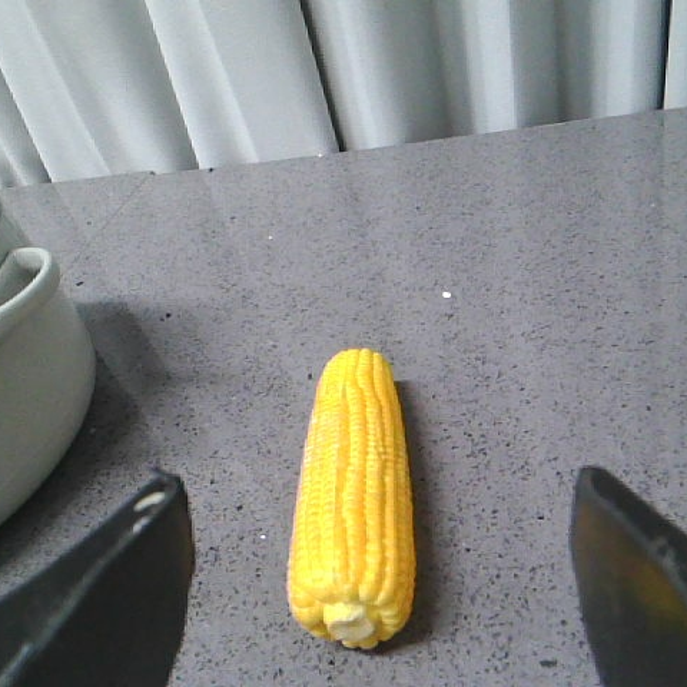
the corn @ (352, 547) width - 0.048 m
